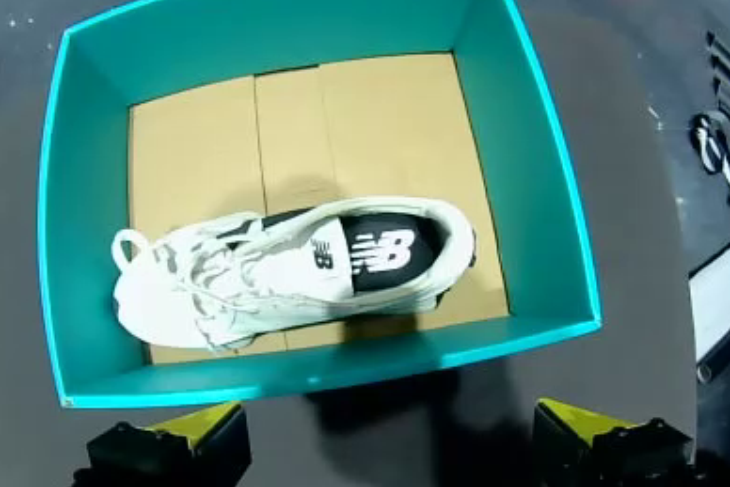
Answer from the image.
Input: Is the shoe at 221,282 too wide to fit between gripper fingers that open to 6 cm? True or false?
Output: True.
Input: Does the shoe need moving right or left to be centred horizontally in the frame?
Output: Right.
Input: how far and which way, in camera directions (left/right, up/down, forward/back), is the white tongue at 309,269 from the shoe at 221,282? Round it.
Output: Right 7 cm, up 1 cm and back 0 cm.
